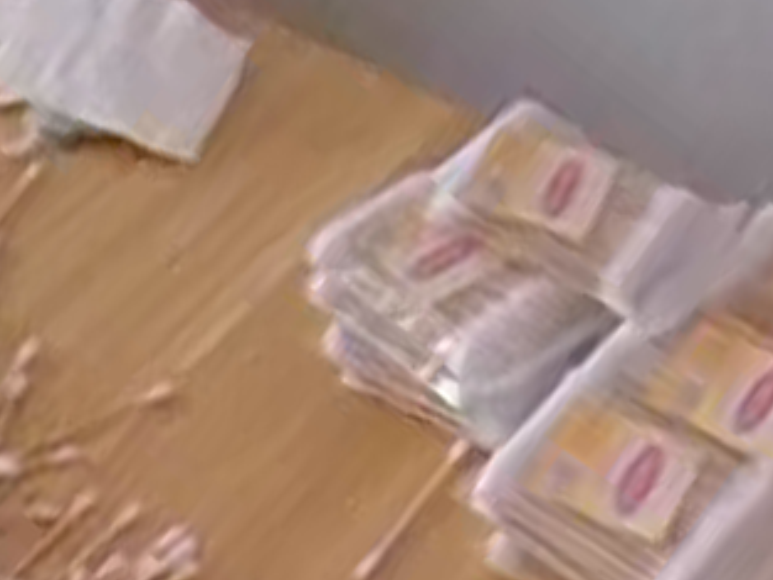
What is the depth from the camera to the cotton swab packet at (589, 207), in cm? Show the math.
Edges: (458, 149), (688, 264)
True size across the line of sight ≈ 7.7 cm
Size in the image = √((688 − 458)² + (264 − 149)²) = 257 px
Focal length ≈ 1950 px
Depth = focal length × true size ÷ size in the image = 1950 × 7.7 ÷ 257 = 58.4 cm
